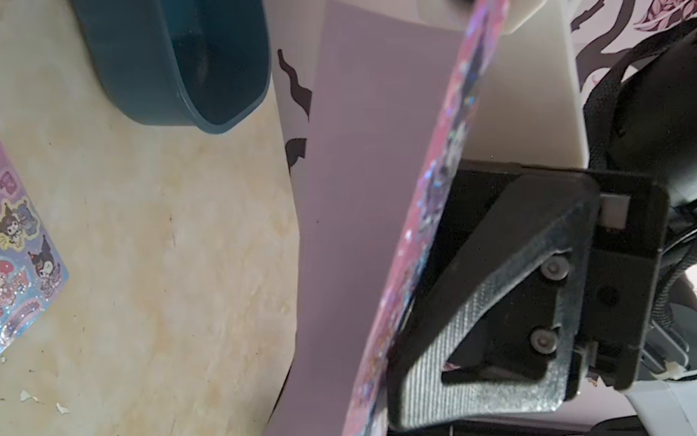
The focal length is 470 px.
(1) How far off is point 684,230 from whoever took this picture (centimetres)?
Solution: 21.5 centimetres
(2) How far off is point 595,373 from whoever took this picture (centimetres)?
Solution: 15.6 centimetres
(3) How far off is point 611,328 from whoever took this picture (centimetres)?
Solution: 15.0 centimetres
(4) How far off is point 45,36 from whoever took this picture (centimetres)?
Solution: 26.0 centimetres
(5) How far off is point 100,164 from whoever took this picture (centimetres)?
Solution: 29.9 centimetres
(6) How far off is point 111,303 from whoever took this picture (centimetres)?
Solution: 30.2 centimetres
